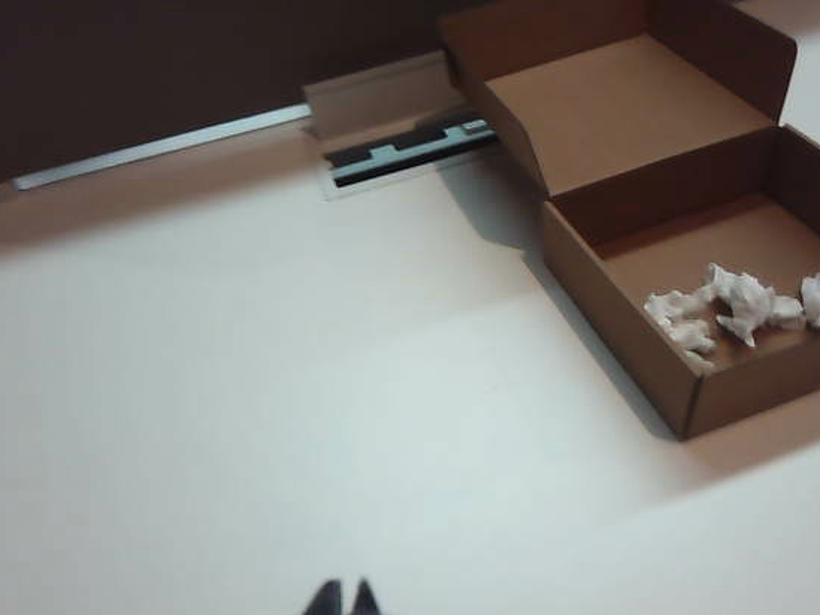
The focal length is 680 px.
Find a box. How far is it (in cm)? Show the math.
Pixel: (634, 91)
Edge pixels: (544, 250), (786, 127)
Apparent span = sqrt((786 - 544)^2 + (250 - 127)^2) = 271 px
Physical span ≈ 20.8 cm
Distance from the camera = focal length * physical span / apparent span = 680 * 20.8 / 271 = 52.2 cm
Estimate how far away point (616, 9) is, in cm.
62.0
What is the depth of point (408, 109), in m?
0.701
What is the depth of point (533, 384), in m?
0.460
